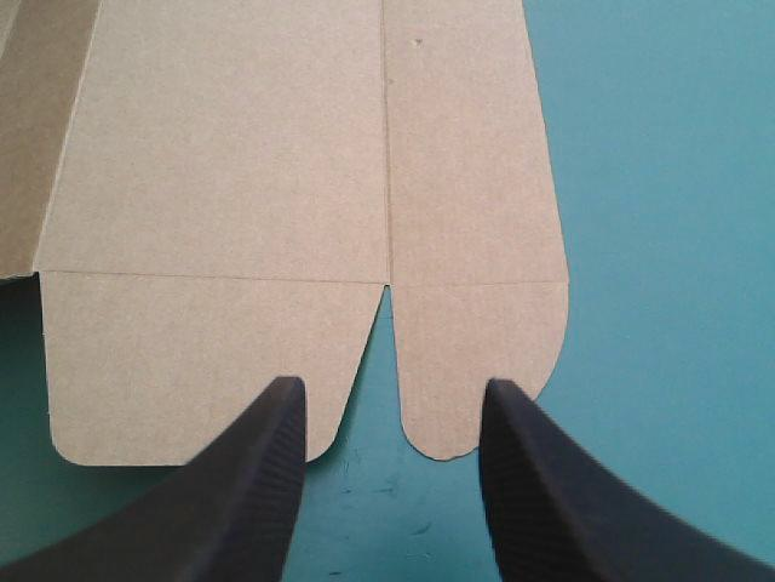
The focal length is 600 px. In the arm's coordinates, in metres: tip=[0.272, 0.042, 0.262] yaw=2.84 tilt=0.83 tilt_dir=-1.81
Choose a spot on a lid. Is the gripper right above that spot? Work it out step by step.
Lid: at (241, 182)
Where the gripper would land: (410, 504)
Offset right in the picture ≈ -0.100 m
Offset up in the picture ≈ 0.175 m
Picture right, in the arm's axes = (cos(yaw), sin(yaw)) = (cos(2.84), sin(2.84)) = (-0.955, 0.297)
Picture up, in the arm's axes = (-sin(yaw), cos(yaw)) = (-0.297, -0.955)
Move = offset right × picture right + offset up × picture up = -0.100 × (-0.955, 0.297) + 0.175 × (-0.297, -0.955) = (0.044, -0.197) m
New position = tip + move = (0.272, 0.042) + (0.044, -0.197) = (0.316, -0.155) m
Length of the move = √(0.044² + (-0.197)²) = 0.202 m
Lined up (within 0.02 m)? 0.202 ≥ 0.02, so no
